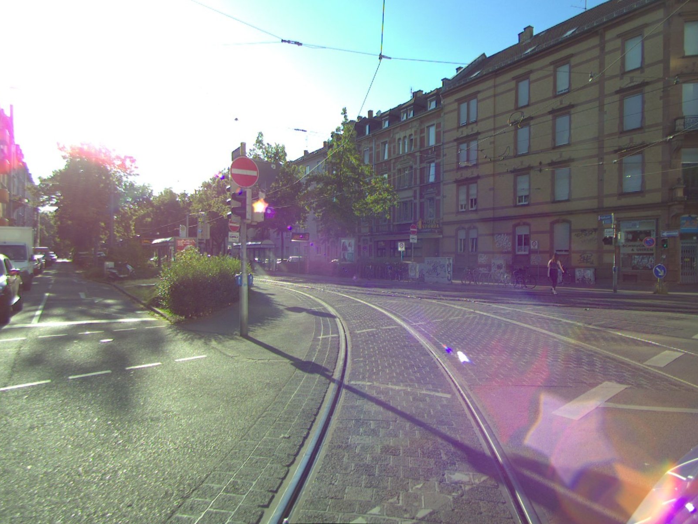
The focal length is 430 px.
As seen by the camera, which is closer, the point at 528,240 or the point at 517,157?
the point at 517,157

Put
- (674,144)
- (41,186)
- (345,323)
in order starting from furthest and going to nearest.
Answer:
(41,186) > (674,144) > (345,323)

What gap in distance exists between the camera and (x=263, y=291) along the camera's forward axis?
57.2ft

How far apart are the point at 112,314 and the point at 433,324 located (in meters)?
8.67

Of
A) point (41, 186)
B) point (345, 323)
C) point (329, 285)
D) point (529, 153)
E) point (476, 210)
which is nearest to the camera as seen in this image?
point (345, 323)

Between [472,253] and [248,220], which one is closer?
[472,253]

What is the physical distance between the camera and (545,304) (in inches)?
538

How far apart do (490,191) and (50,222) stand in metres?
50.7

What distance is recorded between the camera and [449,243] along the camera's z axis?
40457mm

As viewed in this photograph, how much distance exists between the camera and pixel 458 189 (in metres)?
39.6

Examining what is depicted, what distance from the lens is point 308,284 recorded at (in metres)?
22.4

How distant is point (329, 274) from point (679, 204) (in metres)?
21.9

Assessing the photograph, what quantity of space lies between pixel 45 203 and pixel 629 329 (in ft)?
166

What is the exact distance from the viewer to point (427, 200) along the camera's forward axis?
141ft

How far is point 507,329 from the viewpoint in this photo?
28.4 feet

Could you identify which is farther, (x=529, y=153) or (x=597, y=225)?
(x=529, y=153)

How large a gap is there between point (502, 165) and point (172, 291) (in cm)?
3203

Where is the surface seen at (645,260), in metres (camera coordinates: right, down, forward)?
(18.26, -0.08, 27.41)

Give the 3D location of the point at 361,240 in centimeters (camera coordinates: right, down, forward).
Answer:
(144, -251, 5218)

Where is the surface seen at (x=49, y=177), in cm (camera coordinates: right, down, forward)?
(-3112, -847, 4366)

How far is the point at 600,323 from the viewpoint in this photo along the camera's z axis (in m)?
9.76

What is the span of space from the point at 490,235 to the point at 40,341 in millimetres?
34071

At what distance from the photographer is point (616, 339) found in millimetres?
7795
